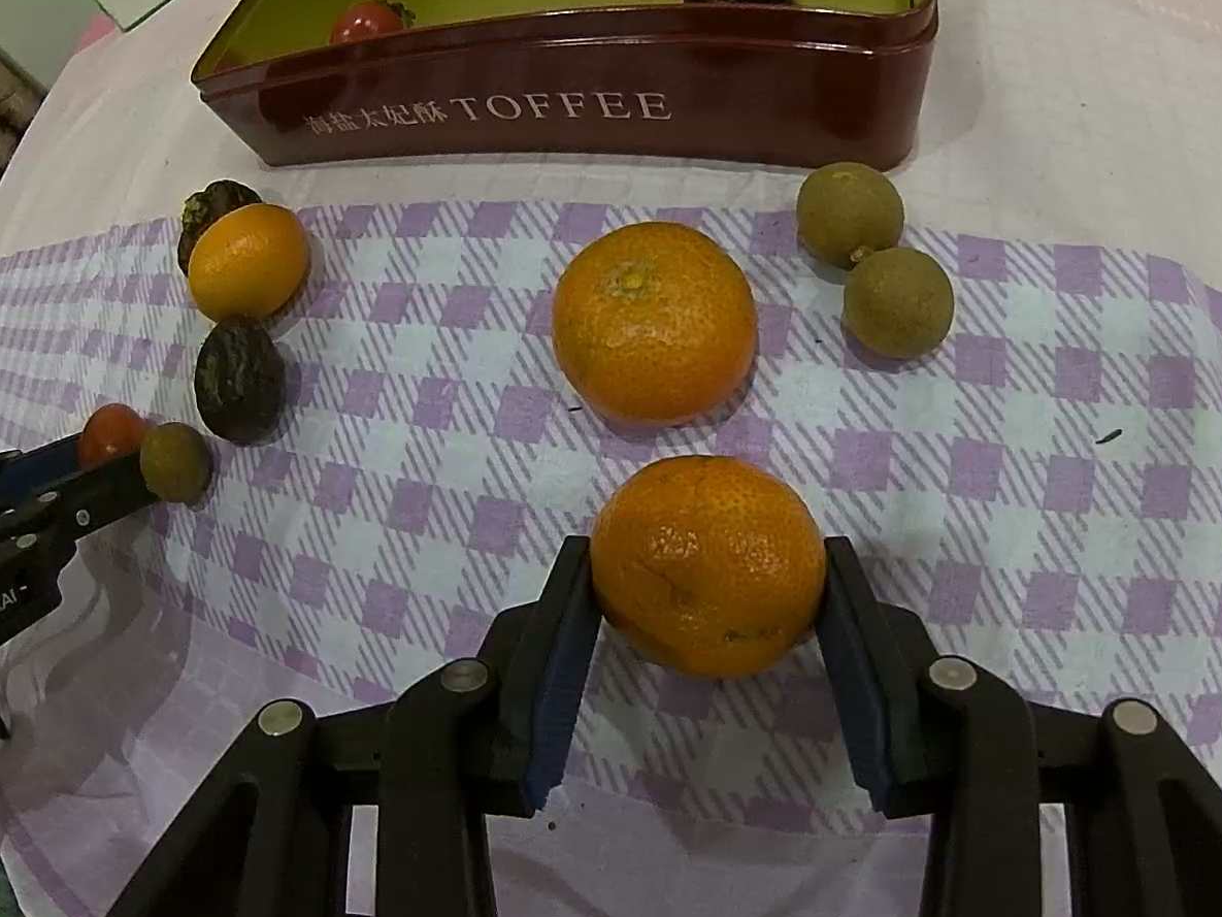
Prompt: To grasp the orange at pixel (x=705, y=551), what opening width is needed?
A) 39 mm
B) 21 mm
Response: A

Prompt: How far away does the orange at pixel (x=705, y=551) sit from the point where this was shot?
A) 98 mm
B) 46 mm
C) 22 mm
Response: A

